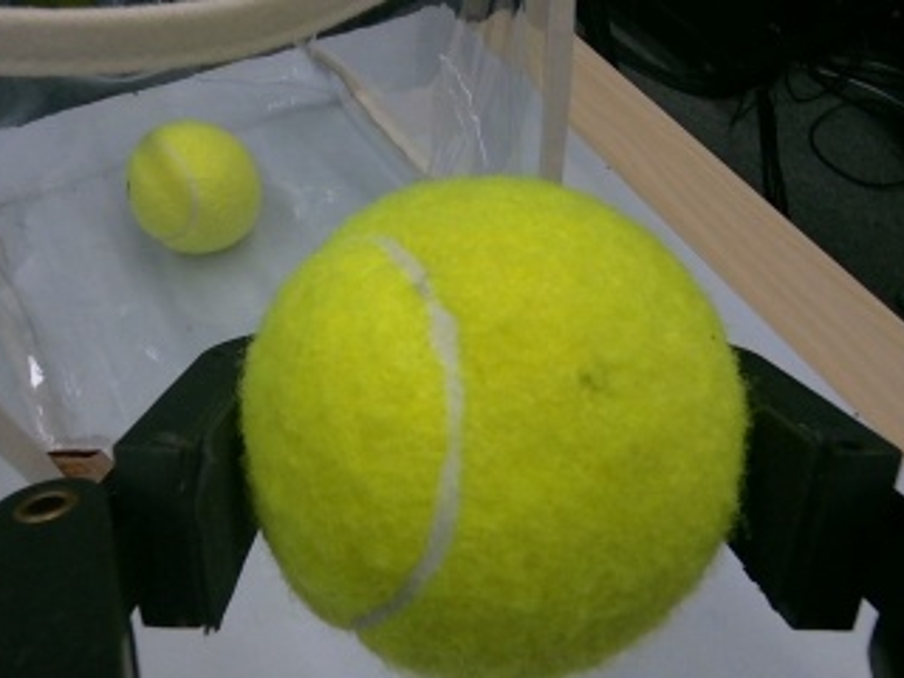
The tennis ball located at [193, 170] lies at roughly 11.5 inches from the camera.
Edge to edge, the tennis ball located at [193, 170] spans 2.5 inches.
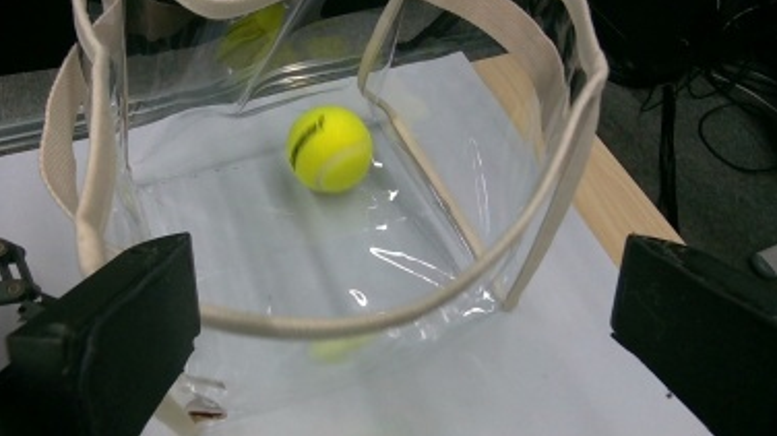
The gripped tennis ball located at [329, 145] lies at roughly 13.4 inches from the camera.
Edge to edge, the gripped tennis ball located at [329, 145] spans 2.6 inches.
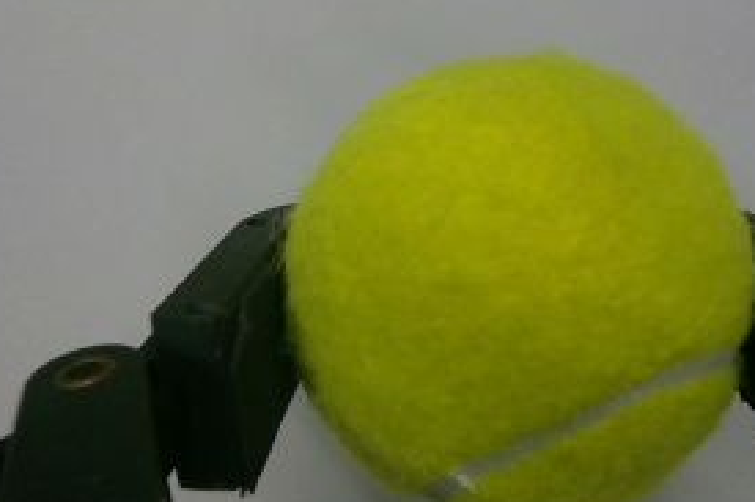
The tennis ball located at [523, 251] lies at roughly 2.7 inches from the camera.
